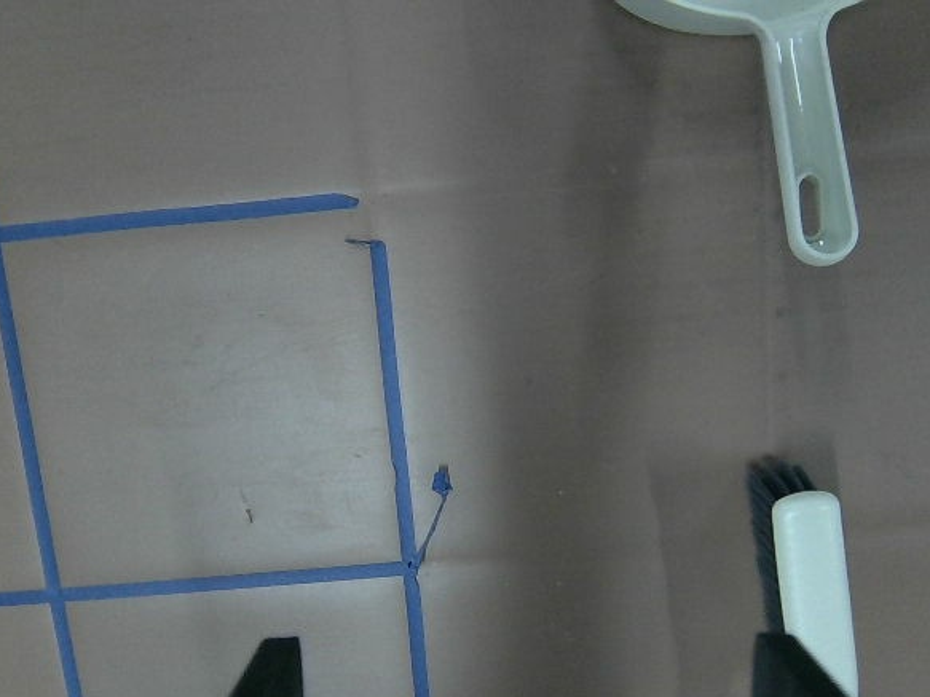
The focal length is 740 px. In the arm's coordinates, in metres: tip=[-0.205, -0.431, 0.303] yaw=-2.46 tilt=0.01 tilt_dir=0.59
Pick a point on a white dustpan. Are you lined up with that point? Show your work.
White dustpan: pixel (788, 27)
Going straight down, the gripper lands at: (504, 420)
Error right in the picture ≈ 0.147 m
Error up in the picture ≈ 0.211 m
Picture right, in the arm's axes = (cos(yaw), sin(yaw)) = (cos(-2.46), sin(-2.46)) = (-0.777, -0.630)
Picture up, in the arm's axes = (-sin(yaw), cos(yaw)) = (0.630, -0.777)
Move = error right × picture right + error up × picture up = 0.147 × (-0.777, -0.630) + 0.211 × (0.630, -0.777) = (0.019, -0.257) m
New position = tip + move = (-0.205, -0.431) + (0.019, -0.257) = (-0.186, -0.688) m
Length of the move = √(0.019² + (-0.257)²) = 0.258 m
Lined up (within 0.02 m)? 0.258 ≥ 0.02, so no
